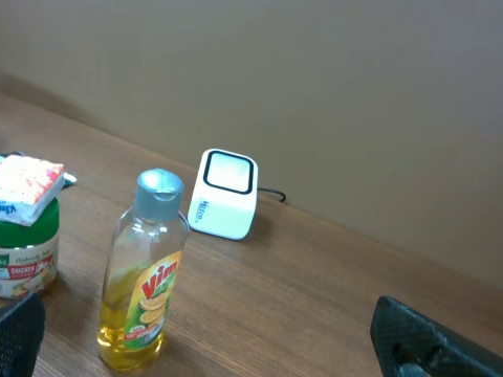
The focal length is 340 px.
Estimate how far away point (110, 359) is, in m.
0.267
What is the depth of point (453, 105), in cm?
48.7
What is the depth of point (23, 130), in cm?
66.0
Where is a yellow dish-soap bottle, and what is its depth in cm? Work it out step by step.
Pixel: (152, 226)
Opposite edges: (109, 261), (175, 278)
Size in the image = sqrt((175 - 109)**2 + (278 - 261)**2) = 68 px
Physical size ~ 4.8 cm
Depth = focal length * physical size / size in the image = 340 * 4.8 / 68 = 24.0 cm
